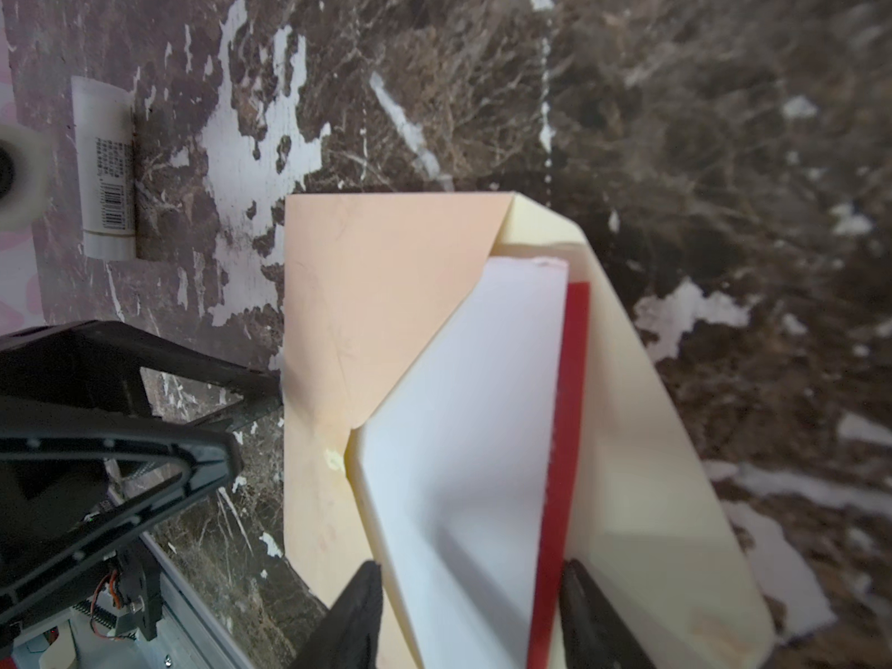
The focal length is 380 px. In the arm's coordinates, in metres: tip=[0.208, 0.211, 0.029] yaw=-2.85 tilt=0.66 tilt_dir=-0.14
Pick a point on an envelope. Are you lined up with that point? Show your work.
Envelope: at (387, 256)
Spot straight below the gripper: (480, 531)
Offset right in the picture ≈ -0.043 m
Offset up in the picture ≈ 0.067 m
Picture right, in the arm's axes = (cos(yaw), sin(yaw)) = (cos(-2.85), sin(-2.85)) = (-0.958, -0.287)
Picture up, in the arm's axes = (-sin(yaw), cos(yaw)) = (0.287, -0.958)
Move = offset right × picture right + offset up × picture up = -0.043 × (-0.958, -0.287) + 0.067 × (0.287, -0.958) = (0.060, -0.052) m
New position = tip + move = (0.208, 0.211) + (0.060, -0.052) = (0.268, 0.159) m
Length of the move = √(0.060² + (-0.052)²) = 0.079 m
Lined up (within 0.02 m)? 0.079 ≥ 0.02, so no
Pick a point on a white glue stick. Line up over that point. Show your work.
White glue stick: at (100, 101)
Spot straight below the gripper: (480, 531)
Offset right in the picture ≈ -0.263 m
Offset up in the picture ≈ 0.148 m
Picture right, in the arm's axes = (cos(yaw), sin(yaw)) = (cos(-2.85), sin(-2.85)) = (-0.958, -0.287)
Picture up, in the arm's axes = (-sin(yaw), cos(yaw)) = (0.287, -0.958)
Move = offset right × picture right + offset up × picture up = -0.263 × (-0.958, -0.287) + 0.148 × (0.287, -0.958) = (0.294, -0.066) m
New position = tip + move = (0.208, 0.211) + (0.294, -0.066) = (0.502, 0.145) m
Length of the move = √(0.294² + (-0.066)²) = 0.301 m
Lined up to begin with (within 0.02 m)? 0.301 ≥ 0.02, so no
